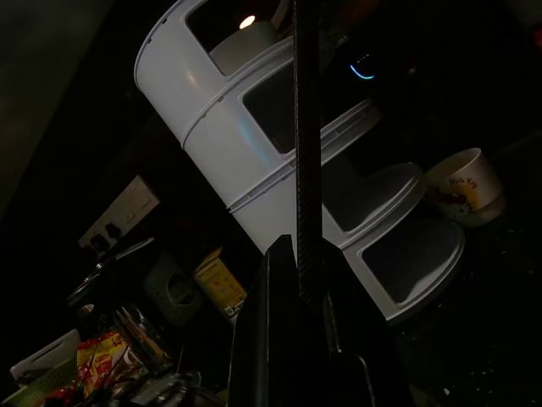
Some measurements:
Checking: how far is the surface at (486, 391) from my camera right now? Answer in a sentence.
Relative to the camera, the surface at (486, 391) sits at a depth of 24.4 centimeters.
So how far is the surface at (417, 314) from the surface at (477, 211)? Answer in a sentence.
Going straight from the surface at (417, 314) to the surface at (477, 211) covers 16.1 centimeters.
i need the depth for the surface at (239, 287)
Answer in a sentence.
The camera sees the surface at (239, 287) at a depth of 68.7 centimeters.
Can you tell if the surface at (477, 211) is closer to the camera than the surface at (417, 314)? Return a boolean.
false
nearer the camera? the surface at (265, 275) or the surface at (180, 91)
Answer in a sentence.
Checking the surface at (265, 275) against the surface at (180, 91), the one with less depth is the surface at (265, 275).
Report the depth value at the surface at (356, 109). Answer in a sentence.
The distance between the lens and the surface at (356, 109) is 39.0 centimeters.
